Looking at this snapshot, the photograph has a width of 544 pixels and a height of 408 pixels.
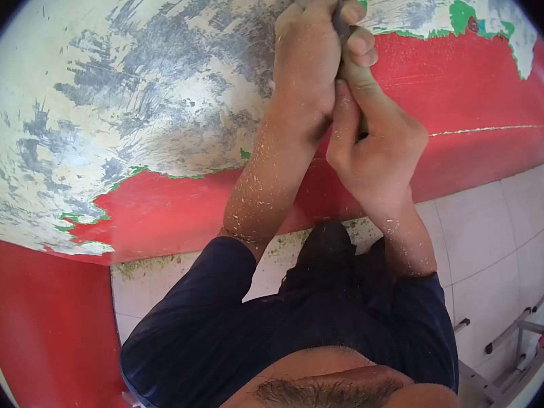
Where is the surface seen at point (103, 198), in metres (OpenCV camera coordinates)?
(-0.412, -0.019, 0.388)

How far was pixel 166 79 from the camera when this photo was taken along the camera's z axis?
0.179m

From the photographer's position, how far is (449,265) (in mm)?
706

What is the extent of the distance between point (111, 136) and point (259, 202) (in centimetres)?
24.2

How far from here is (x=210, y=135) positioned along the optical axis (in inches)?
11.52

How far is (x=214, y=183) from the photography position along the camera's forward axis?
437mm

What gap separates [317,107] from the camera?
14.2cm

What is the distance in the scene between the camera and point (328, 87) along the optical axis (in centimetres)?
12.7

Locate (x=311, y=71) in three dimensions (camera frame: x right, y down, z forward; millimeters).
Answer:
(26, -87, 115)

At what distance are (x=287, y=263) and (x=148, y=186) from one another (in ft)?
2.486

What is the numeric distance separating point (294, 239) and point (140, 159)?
82.0 cm

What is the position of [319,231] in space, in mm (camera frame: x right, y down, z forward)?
(197, 112, 849)

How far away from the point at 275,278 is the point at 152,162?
0.825 m

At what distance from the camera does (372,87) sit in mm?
112

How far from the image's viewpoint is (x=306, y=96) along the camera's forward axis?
0.132 m

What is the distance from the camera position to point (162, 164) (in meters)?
0.335

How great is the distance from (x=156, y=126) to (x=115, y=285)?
1.836 metres
